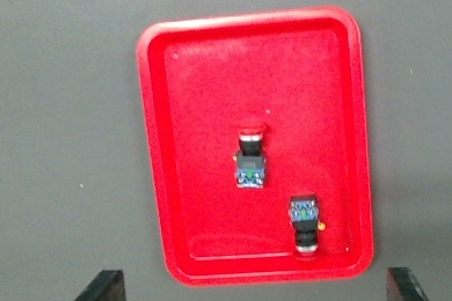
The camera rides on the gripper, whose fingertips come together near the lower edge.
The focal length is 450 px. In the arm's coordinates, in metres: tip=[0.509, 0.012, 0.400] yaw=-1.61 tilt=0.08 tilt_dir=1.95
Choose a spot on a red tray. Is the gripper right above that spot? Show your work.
Red tray: at (202, 100)
Where the gripper would land: (300, 140)
Error right in the image ≈ -0.122 m
Error up in the image ≈ 0.051 m
Image right, in the arm's axes = (cos(yaw), sin(yaw)) = (cos(-1.61), sin(-1.61)) = (-0.039, -0.999)
Image up, in the arm's axes = (-sin(yaw), cos(yaw)) = (0.999, -0.039)
Move = error right * image right + error up * image up = -0.122 * (-0.039, -0.999) + 0.051 * (0.999, -0.039) = (0.056, 0.120) m
Target = tip + move = (0.509, 0.012) + (0.056, 0.120) = (0.565, 0.132) m
Distance to move = sqrt(0.056^2 + 0.120^2) = 0.132 m
Lined up (within 0.02 m)? 0.132 >= 0.02, so no
